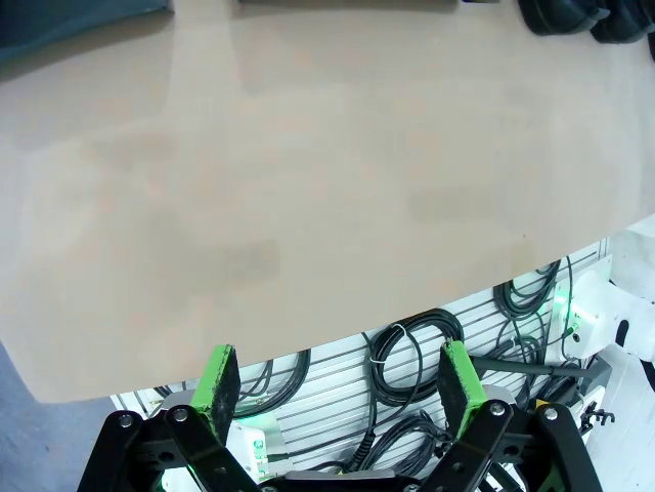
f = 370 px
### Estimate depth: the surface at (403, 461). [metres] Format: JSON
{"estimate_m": 0.670}

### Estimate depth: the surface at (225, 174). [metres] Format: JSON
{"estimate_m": 0.293}

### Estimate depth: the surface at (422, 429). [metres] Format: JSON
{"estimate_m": 0.638}

